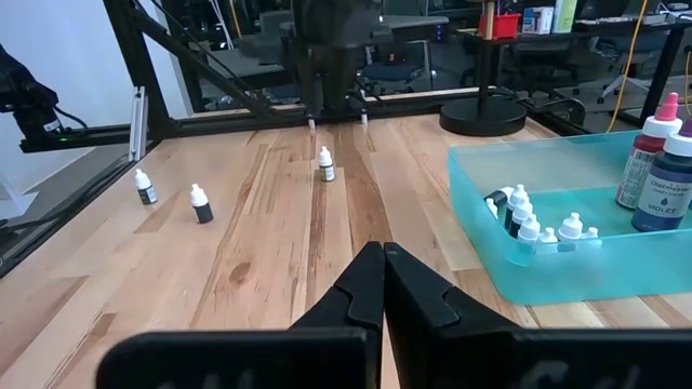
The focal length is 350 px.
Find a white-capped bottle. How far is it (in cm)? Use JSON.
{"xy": [143, 183], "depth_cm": 46.6}
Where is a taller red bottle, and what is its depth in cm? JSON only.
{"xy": [664, 123], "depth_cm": 33.3}
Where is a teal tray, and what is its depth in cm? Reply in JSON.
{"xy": [628, 264], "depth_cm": 25.7}
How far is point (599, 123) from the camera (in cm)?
268.1
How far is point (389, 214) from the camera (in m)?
0.411
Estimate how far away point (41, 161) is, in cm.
222.4
